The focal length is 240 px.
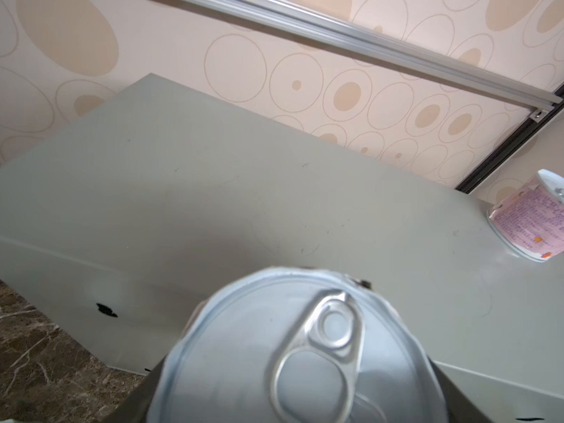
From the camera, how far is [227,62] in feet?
1.32

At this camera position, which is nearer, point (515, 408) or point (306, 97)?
point (515, 408)

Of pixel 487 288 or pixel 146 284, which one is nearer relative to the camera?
pixel 146 284

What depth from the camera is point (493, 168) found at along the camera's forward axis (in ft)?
2.25

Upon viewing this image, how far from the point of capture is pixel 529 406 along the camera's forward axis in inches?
7.11

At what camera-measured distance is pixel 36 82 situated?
1.244 ft

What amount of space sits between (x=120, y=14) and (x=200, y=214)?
1.119 ft

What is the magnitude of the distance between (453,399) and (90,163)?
231 millimetres

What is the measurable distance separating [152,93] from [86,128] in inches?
2.99

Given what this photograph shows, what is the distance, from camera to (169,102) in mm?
248

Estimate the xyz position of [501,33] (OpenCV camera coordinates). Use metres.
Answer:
(0.420, -0.318, 0.429)

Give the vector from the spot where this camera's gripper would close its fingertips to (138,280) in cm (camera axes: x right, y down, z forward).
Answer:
(-8.5, -1.5, 4.5)

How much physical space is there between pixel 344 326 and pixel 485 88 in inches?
25.31

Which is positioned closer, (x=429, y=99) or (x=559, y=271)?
(x=559, y=271)

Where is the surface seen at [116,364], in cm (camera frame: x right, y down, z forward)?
(-23.8, 20.7, 35.7)

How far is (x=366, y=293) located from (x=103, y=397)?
1.538 ft

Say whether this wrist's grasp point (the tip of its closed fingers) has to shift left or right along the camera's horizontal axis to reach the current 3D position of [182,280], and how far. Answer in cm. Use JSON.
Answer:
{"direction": "left", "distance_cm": 6.3}

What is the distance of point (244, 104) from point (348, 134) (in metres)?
0.25

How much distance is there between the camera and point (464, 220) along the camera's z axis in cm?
26.0

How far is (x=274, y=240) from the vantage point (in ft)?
0.58

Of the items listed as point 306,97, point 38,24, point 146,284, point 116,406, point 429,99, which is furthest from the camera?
point 429,99

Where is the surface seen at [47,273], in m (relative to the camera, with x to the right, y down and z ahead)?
(-0.145, 0.036, 0.155)

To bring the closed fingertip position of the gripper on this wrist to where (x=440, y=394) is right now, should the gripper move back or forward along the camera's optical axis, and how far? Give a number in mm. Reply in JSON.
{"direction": "back", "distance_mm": 27}

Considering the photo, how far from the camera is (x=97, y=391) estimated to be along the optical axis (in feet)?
1.20

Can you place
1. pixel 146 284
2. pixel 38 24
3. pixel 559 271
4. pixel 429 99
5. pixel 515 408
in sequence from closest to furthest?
pixel 146 284, pixel 515 408, pixel 559 271, pixel 38 24, pixel 429 99

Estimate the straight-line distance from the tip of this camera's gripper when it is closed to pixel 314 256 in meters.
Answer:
0.09

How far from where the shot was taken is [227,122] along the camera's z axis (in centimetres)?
25.2
